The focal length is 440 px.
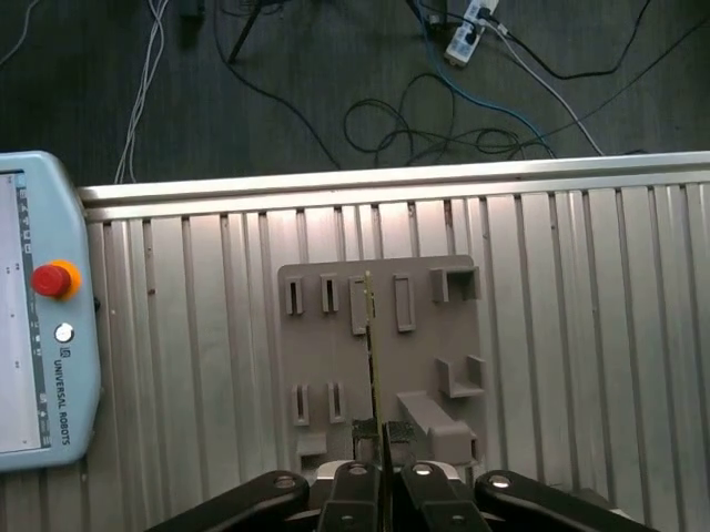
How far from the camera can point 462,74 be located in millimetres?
1354

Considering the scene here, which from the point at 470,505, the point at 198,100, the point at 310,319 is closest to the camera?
the point at 470,505

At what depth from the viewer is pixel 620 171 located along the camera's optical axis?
494mm

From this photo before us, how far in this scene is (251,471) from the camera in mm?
450

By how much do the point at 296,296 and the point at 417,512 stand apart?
1.144 feet

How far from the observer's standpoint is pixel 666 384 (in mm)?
490

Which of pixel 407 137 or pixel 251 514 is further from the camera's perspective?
pixel 407 137

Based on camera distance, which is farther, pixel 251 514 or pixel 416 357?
pixel 416 357

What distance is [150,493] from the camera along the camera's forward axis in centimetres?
44.3

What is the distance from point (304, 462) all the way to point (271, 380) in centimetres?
8.8

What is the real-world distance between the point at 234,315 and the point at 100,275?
0.142 metres

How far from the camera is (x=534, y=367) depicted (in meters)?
0.481

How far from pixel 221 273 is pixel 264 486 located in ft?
1.235

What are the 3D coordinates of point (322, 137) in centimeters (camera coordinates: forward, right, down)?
(131.3, -9.2, -40.2)

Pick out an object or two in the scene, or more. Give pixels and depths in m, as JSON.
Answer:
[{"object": "teach pendant", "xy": [39, 333], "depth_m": 0.408}, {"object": "grey holder plate", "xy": [444, 321], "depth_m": 0.466}, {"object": "red button", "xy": [50, 279], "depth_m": 0.386}, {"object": "power strip", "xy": [464, 34], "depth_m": 1.331}, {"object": "dark floor", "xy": [277, 100], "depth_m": 1.308}]

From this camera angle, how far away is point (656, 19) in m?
1.422

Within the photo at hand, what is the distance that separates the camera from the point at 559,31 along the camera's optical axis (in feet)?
4.553

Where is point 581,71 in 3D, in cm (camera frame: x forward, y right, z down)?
(139.1, 73.2, -64.4)
